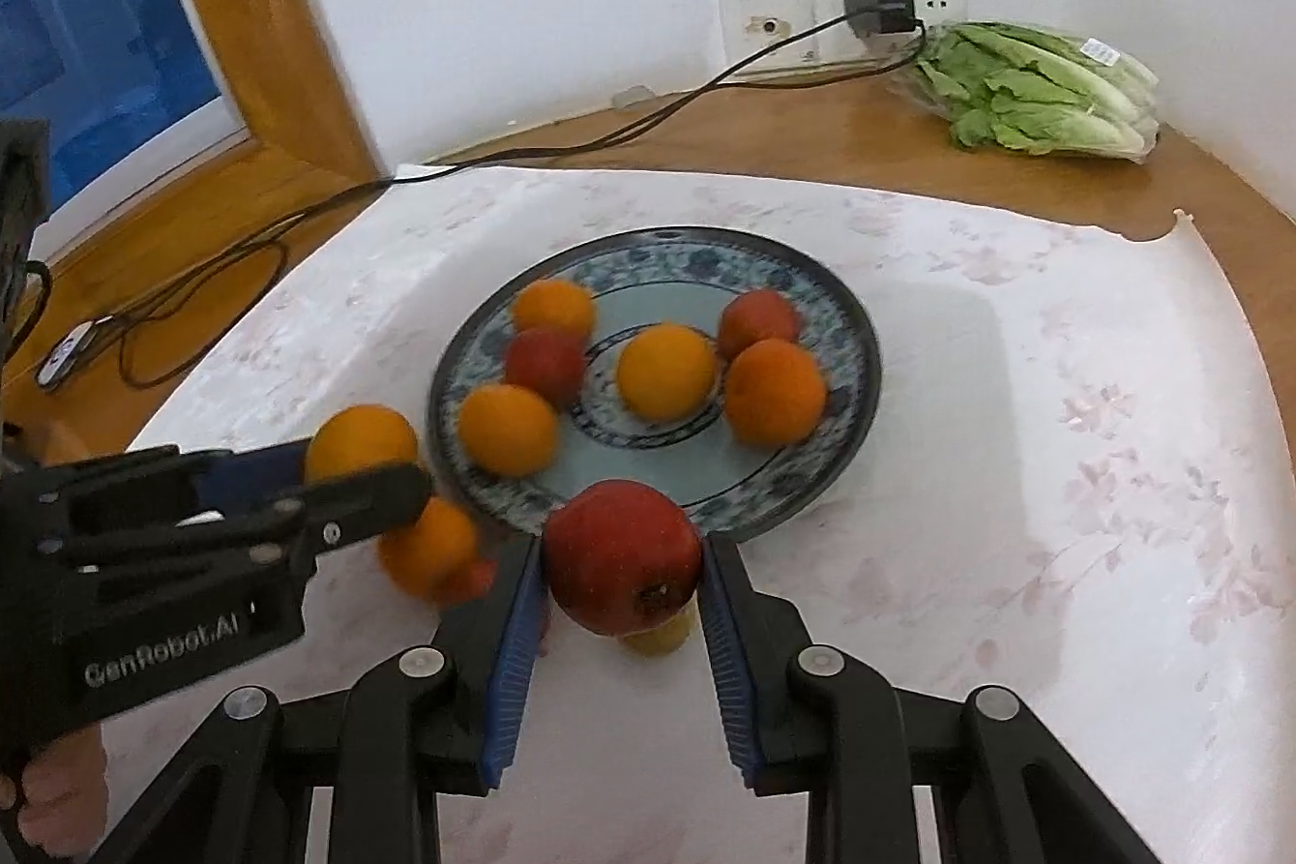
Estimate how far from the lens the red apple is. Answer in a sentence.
Along the camera's viewing axis, the red apple is 4 inches out.

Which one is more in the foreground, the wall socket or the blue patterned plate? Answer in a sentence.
When the wall socket and the blue patterned plate are compared by distance to the camera, the closer is the blue patterned plate.

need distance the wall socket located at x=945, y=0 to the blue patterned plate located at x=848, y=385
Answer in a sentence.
In the real scene, the wall socket and the blue patterned plate are separated by 20 inches, point to point.

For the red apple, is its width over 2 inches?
No.

